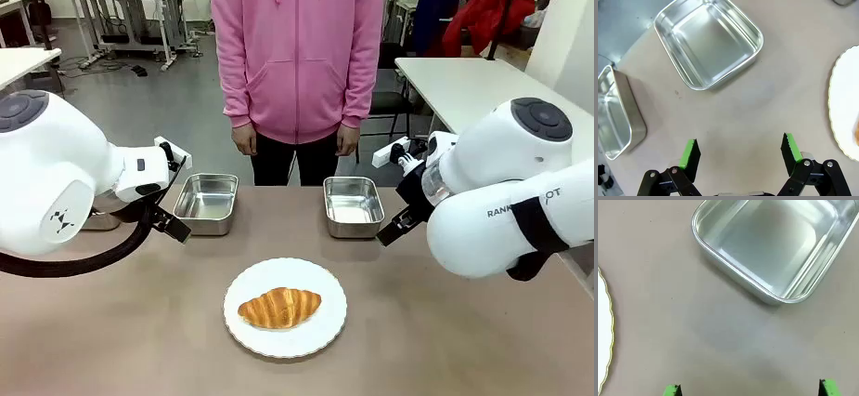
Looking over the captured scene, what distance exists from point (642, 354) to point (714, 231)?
5.93 inches

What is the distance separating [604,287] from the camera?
0.769 feet

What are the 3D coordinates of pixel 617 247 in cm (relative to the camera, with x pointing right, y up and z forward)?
(-12.6, 5.9, 26.0)

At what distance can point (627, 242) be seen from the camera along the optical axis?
0.859 ft

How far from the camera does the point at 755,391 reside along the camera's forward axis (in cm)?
24.1

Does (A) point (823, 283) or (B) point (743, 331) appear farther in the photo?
(A) point (823, 283)

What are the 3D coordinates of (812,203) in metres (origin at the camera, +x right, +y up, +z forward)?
(0.106, 0.123, 0.292)

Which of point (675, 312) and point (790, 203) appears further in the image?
point (790, 203)

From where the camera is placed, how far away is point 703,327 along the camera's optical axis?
0.25 m

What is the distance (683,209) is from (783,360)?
8.08 inches

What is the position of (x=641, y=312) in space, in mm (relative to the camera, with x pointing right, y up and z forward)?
(-91, -14, 247)

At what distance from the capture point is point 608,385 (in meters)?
0.23

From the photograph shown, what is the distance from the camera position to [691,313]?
9.92 inches

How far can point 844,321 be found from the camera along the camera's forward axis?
267 millimetres

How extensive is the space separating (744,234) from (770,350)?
0.13 metres

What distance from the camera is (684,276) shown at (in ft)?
0.85

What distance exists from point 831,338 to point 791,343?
0.05 meters

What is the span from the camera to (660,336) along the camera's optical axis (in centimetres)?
24.4

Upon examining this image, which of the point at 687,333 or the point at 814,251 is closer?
the point at 687,333

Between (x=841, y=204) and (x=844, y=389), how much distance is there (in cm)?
22.6

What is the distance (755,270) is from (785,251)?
43 mm
